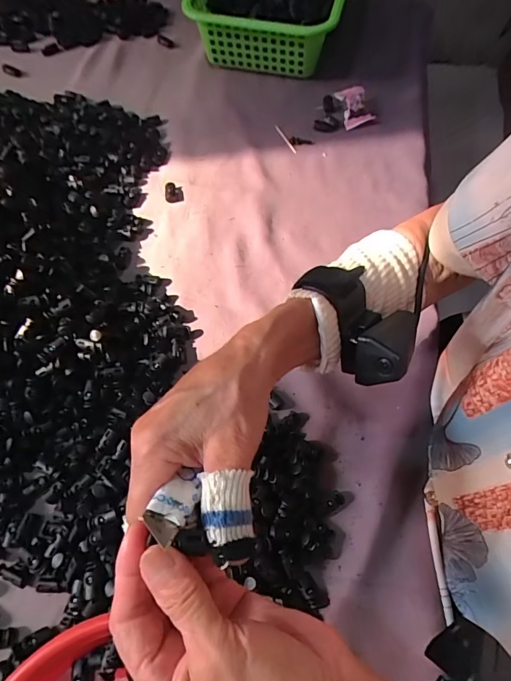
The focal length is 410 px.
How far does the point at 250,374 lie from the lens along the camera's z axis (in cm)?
21.5

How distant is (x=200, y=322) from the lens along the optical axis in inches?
17.85

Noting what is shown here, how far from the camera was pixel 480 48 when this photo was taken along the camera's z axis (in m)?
1.480

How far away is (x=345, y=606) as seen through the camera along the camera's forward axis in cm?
30.2

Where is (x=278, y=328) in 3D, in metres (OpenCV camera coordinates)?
(0.013, -0.004, 0.238)

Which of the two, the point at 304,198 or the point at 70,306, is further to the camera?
the point at 304,198

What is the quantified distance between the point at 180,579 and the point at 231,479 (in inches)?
1.92

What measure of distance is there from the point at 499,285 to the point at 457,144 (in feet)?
4.791

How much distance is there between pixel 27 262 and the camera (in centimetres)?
41.0

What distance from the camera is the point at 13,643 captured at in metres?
0.297

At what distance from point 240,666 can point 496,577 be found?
224 millimetres

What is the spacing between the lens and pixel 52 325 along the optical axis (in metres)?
0.395

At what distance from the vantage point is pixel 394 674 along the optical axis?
0.919 ft

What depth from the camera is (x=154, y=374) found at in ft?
1.333

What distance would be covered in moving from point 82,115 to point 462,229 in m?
0.508

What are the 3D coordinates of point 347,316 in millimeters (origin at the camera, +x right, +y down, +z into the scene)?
(61, -13, 274)

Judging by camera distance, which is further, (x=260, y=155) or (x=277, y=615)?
(x=260, y=155)

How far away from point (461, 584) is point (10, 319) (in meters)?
0.445

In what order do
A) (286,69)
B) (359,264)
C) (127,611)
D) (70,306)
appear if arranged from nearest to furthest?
(127,611), (359,264), (70,306), (286,69)

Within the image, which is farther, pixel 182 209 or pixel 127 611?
pixel 182 209

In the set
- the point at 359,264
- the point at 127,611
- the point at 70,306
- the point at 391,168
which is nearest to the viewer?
the point at 127,611

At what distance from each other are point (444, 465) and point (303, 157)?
44.9 cm

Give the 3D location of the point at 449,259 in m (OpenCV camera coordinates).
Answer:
(0.147, -0.058, 0.317)
